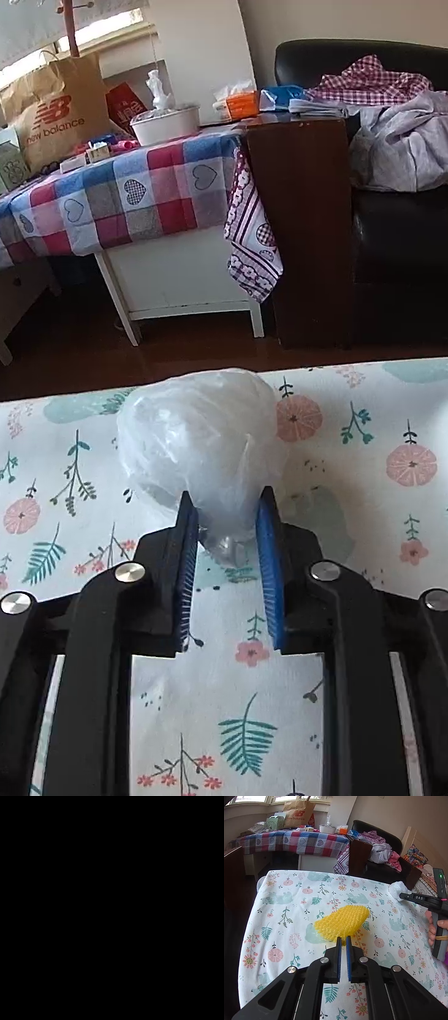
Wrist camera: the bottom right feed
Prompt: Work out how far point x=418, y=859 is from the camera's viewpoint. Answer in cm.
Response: 115.0

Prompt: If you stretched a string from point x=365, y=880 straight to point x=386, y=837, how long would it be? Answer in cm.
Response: 134.7

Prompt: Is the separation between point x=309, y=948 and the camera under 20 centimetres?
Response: yes

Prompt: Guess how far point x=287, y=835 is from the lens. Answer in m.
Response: 0.661

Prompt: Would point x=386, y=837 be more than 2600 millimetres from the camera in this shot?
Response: no

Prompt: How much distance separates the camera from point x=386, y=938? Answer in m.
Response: 0.188

